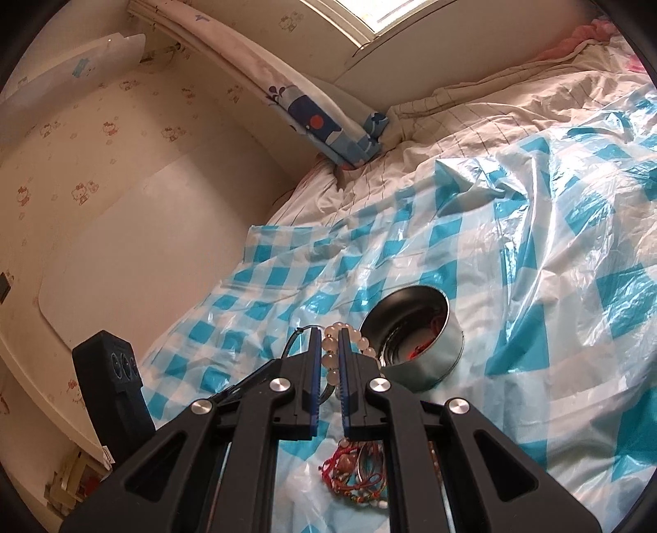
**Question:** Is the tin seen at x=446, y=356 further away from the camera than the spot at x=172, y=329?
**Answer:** no

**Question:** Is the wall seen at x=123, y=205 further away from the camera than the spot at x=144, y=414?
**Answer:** yes

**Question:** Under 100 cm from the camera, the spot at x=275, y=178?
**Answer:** no

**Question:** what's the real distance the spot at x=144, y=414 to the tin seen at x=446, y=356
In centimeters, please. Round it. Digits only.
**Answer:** 24

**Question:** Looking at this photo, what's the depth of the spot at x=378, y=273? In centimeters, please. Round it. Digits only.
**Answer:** 40

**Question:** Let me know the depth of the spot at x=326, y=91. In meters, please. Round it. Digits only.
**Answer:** 0.86

